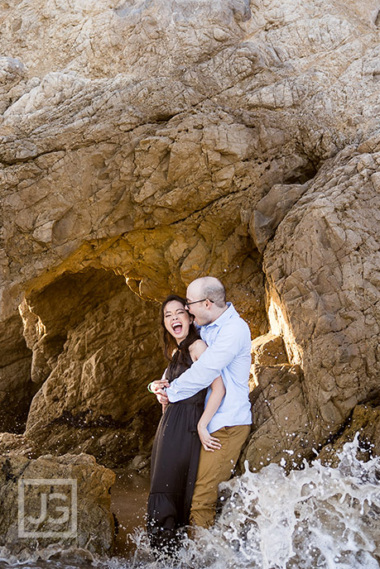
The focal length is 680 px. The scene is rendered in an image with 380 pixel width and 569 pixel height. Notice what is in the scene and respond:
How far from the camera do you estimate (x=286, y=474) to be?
16.3 ft

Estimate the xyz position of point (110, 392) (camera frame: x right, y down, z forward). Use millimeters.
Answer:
(-1014, 1379, 8548)

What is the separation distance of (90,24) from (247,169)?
6.44 ft

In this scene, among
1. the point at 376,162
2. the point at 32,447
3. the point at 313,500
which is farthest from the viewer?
the point at 32,447

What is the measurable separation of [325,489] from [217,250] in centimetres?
258

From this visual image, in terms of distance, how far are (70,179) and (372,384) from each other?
3.04m

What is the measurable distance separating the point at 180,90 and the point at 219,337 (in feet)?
8.36

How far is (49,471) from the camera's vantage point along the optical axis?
5565mm

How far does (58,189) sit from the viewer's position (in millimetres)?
5888

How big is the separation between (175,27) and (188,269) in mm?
2165

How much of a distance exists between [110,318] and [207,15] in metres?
4.09

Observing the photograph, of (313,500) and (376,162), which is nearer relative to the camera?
(313,500)

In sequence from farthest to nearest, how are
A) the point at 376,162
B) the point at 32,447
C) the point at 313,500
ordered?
the point at 32,447, the point at 376,162, the point at 313,500

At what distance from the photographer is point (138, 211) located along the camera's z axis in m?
6.17

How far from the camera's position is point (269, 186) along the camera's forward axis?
6.12 metres

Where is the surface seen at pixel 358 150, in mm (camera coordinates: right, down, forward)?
(1418, -1134, 5791)

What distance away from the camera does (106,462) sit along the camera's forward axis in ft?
26.8

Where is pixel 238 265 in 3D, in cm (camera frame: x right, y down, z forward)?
(45, -17, 640)

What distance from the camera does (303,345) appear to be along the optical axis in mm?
5290

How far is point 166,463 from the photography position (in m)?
4.66

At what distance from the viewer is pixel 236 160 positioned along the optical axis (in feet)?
19.7

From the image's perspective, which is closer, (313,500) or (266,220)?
(313,500)

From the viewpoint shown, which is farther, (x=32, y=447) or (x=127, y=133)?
(x=32, y=447)
